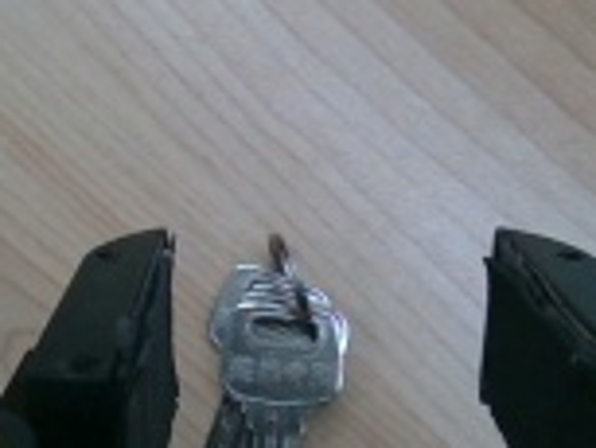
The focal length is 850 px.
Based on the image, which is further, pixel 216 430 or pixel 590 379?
pixel 216 430

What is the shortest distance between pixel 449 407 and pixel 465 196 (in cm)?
4.5

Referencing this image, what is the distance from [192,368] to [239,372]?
0.61 inches

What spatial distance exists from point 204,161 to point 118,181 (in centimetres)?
2.0

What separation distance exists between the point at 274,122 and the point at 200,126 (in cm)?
1.7

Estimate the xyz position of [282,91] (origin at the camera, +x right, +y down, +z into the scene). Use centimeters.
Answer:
(-0.4, -3.0, 19.1)

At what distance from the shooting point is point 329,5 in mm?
196

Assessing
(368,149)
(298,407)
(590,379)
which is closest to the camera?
(590,379)

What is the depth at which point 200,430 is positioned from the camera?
6.86 inches

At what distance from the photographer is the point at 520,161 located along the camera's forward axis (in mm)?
186

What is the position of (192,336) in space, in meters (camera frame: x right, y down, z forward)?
(-0.023, 0.024, 0.179)

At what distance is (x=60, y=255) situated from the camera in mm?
184

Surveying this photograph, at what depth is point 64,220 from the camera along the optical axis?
0.19 meters

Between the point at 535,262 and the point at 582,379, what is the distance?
2.0 centimetres

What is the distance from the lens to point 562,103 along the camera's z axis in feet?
0.62

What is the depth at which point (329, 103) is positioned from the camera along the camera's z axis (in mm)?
190

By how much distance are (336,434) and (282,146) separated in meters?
0.06

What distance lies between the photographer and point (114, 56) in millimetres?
195

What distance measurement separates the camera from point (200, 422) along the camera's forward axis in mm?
175

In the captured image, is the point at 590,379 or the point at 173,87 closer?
the point at 590,379

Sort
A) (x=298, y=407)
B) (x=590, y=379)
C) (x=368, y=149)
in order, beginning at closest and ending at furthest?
(x=590, y=379) → (x=298, y=407) → (x=368, y=149)

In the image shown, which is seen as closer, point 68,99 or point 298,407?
point 298,407

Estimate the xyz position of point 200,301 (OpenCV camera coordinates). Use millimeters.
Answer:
(-21, 17, 181)
